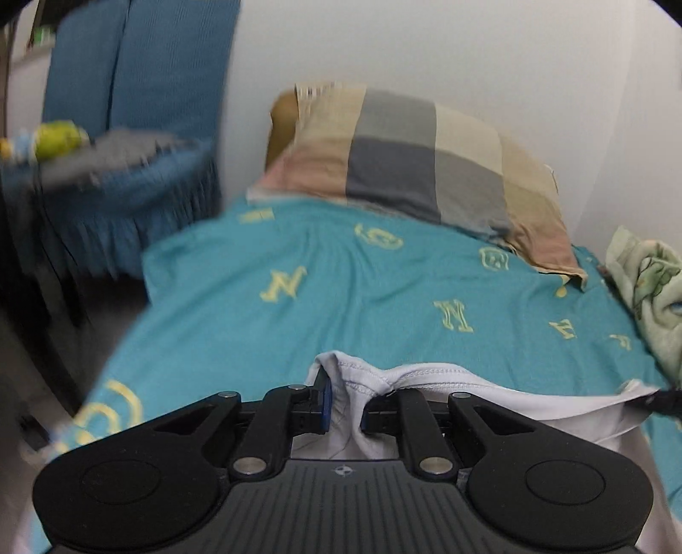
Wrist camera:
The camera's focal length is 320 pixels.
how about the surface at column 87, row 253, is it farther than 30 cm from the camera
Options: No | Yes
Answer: Yes
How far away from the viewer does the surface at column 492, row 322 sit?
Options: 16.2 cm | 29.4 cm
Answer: 29.4 cm
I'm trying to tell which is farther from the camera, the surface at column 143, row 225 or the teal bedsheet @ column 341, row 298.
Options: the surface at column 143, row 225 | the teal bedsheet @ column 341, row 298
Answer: the surface at column 143, row 225
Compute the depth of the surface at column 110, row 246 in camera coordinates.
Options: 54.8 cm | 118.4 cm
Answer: 54.8 cm
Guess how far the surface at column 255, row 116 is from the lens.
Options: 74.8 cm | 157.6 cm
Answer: 74.8 cm
